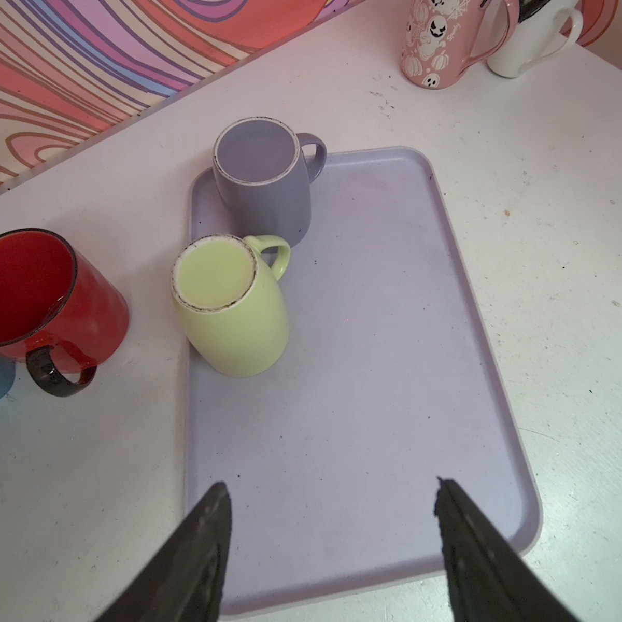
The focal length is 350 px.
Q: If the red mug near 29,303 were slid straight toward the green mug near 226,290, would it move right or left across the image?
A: right
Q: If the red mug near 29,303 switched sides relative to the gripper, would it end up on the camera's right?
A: yes
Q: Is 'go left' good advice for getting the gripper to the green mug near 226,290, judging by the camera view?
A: yes
